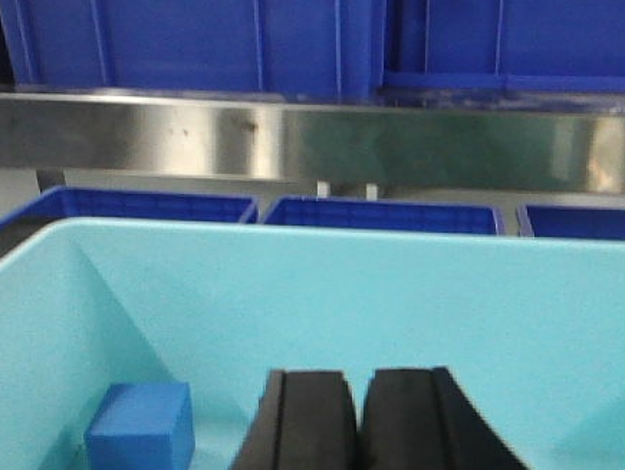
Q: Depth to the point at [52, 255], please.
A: approximately 31.7 centimeters
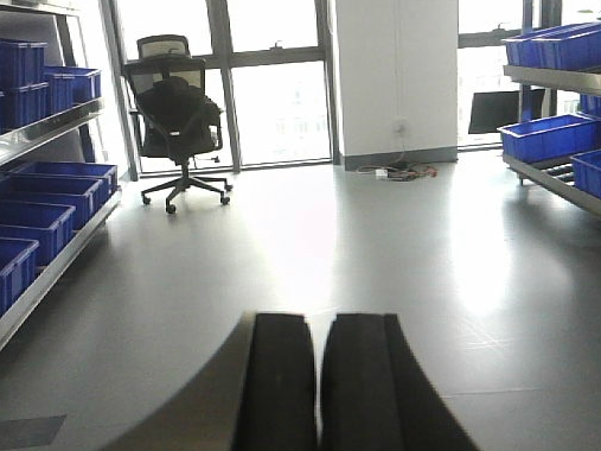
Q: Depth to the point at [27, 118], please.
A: approximately 235.9 centimeters
